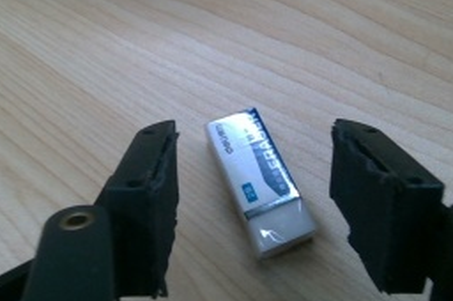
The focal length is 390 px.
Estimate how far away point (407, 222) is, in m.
0.069
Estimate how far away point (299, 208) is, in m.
0.109
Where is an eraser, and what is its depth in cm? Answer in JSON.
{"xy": [259, 179], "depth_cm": 11.2}
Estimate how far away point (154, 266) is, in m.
0.070
